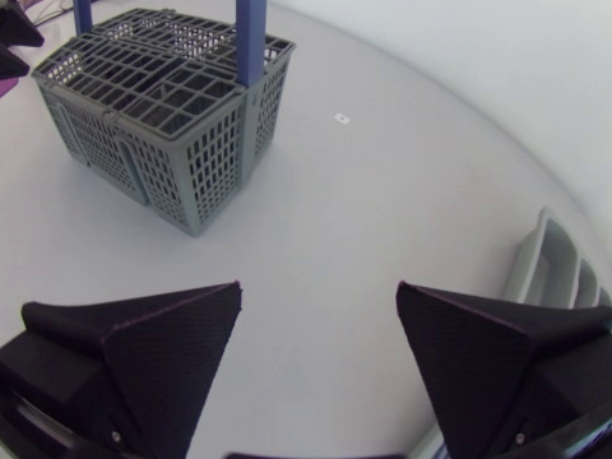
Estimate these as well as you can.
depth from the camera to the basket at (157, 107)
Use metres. about 0.147m
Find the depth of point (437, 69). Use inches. about 18.1in
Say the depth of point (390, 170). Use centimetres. about 32.1cm
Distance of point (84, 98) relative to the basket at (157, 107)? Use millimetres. about 66mm
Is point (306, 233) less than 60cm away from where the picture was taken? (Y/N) Y
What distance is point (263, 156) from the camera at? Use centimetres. about 29.2cm
